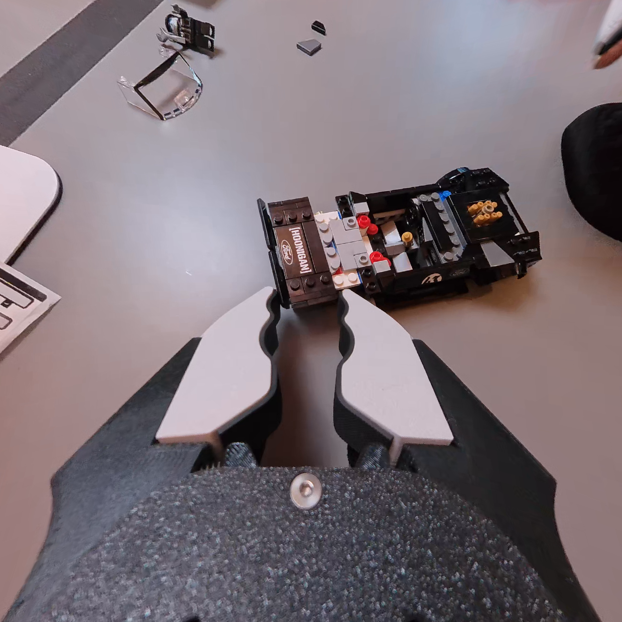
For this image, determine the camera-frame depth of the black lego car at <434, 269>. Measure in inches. The black lego car at <434, 269> lies at roughly 5.6 inches from the camera.
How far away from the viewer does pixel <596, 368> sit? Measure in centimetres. Pixel <596, 368> is at a depth of 16.0 centimetres.
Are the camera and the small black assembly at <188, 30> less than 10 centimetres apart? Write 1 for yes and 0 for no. 0
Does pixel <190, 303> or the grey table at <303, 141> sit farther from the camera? Measured from the camera, the farther of pixel <190, 303> and the grey table at <303, 141> is the grey table at <303, 141>.
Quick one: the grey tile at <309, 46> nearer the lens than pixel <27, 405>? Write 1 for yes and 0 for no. 0
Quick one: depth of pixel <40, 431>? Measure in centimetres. From the lens, pixel <40, 431> is about 12.9 centimetres away.
